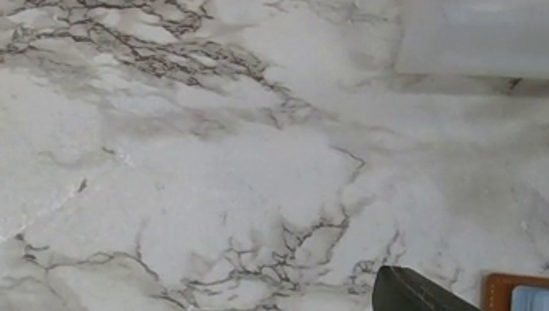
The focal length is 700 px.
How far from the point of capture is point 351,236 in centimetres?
31.8

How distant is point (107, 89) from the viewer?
12.45 inches

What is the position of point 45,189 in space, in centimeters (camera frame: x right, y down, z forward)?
(-10.3, 1.5, 30.4)

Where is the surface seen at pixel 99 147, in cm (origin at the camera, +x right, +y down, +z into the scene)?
(-8.0, -0.3, 31.1)

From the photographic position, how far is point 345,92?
331 mm

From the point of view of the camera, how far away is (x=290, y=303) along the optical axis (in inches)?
12.17

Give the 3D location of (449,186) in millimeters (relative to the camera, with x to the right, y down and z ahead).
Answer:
(79, 15, 329)

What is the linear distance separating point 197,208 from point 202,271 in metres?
0.028

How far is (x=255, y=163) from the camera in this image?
1.046 ft

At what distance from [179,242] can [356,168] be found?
0.287 ft

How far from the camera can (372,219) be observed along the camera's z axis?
321 mm

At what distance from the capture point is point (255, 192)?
31.6 centimetres

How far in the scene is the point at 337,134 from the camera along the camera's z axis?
1.071 ft

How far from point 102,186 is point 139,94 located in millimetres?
45

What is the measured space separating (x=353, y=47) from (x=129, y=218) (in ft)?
0.430

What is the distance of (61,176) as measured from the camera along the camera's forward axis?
0.306 metres

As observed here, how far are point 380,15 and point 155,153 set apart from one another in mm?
125

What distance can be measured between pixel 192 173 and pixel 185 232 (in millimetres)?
27
